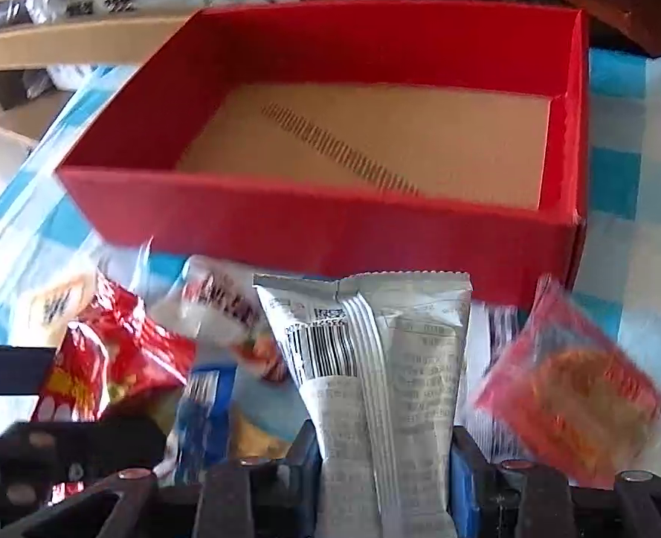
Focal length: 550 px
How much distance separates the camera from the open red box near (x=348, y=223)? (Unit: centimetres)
24.7
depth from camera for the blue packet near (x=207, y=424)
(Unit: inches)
9.3
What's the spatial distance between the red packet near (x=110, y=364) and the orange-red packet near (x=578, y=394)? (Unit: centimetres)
17.0
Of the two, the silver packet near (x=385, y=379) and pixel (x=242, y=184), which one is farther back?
pixel (x=242, y=184)
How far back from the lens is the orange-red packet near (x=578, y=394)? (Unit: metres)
0.195
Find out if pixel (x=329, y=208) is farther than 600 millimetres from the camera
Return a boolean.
False
